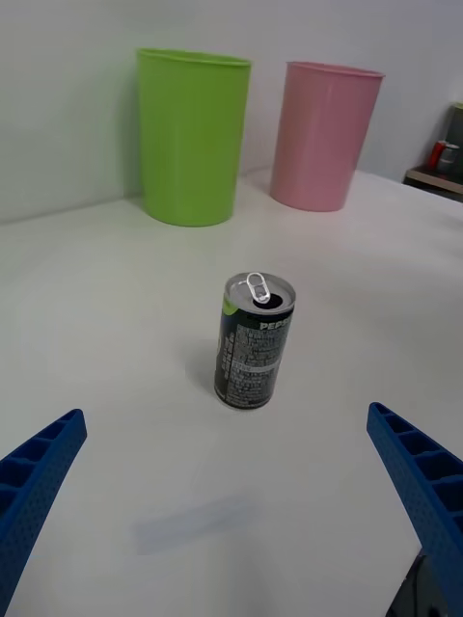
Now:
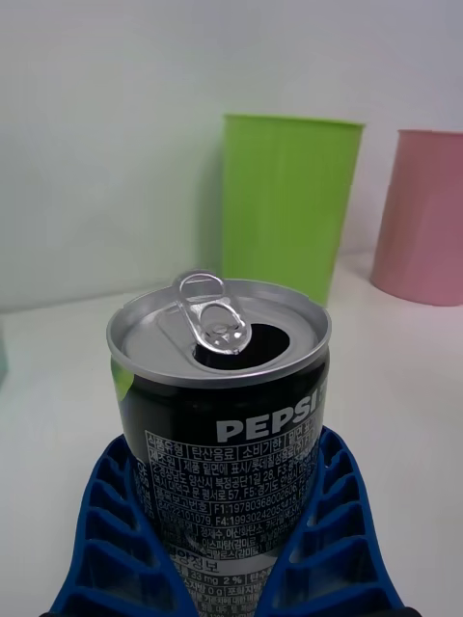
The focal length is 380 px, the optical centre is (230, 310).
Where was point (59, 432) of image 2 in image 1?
[41, 311]
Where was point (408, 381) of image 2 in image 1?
[287, 265]
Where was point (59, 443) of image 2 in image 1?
[44, 317]
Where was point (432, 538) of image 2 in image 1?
hidden
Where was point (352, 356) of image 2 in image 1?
[250, 251]
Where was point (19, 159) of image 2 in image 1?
out of view
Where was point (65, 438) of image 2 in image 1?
[47, 314]
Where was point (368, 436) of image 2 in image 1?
hidden
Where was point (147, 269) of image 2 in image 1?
[81, 190]
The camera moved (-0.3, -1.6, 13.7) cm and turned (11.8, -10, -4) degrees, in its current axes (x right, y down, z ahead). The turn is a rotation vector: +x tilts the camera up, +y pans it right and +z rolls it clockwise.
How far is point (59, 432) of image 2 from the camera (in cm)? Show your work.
Same point in image 1: (41, 311)
Lens distortion: small
With the camera's turn undone = (41, 311) rotated by (-11.8, 10, 4) degrees = (113, 377)
Disparity in y = 377 - 432 = -55 px
Pixels from centre = 377 - 310 = 67 px
Depth = (focal length · move down - pixels from centre · move ahead) / disparity = (380 · (-1.6) - 67 · 13.7) / (-55) = (-608 - 917.9) / (-55) = -1525.9 / (-55) = 27.7 cm
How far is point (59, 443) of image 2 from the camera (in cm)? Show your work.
Same point in image 1: (44, 317)
Lens distortion: small
With the camera's turn undone = (44, 317) rotated by (-11.8, 10, 4) degrees = (115, 383)
Disparity in y = 383 - 443 = -60 px
Pixels from centre = 383 - 310 = 73 px
Depth = (focal length · move down - pixels from centre · move ahead) / disparity = (380 · (-1.6) - 73 · 13.7) / (-60) = (-608 - 1000.1) / (-60) = -1608.1 / (-60) = 26.8 cm
